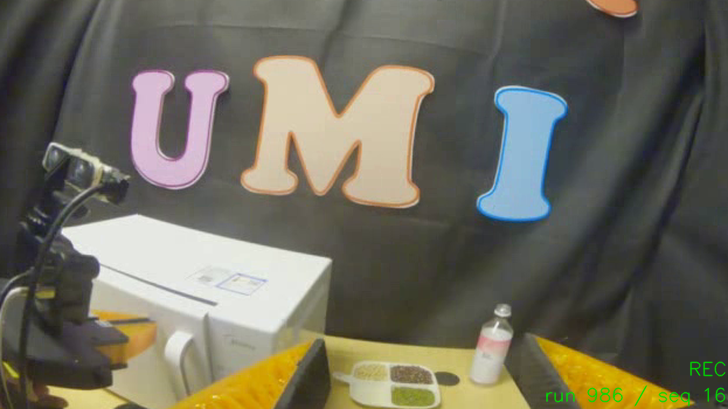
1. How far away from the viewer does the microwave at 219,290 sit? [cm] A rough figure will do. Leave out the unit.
42
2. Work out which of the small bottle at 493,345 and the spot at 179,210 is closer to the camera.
small bottle at 493,345
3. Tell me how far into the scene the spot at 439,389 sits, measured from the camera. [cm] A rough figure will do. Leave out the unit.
61
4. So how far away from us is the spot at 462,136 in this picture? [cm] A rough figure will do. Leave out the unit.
71
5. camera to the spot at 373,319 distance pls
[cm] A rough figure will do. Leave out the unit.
77
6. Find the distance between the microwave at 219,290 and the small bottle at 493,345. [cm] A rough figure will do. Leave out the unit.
48
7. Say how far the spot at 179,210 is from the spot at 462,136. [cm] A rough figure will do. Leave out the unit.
66
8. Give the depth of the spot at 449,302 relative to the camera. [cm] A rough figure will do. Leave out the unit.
76
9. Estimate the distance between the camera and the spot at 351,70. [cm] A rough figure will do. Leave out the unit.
72
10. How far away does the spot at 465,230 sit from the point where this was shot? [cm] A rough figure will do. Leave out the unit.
73
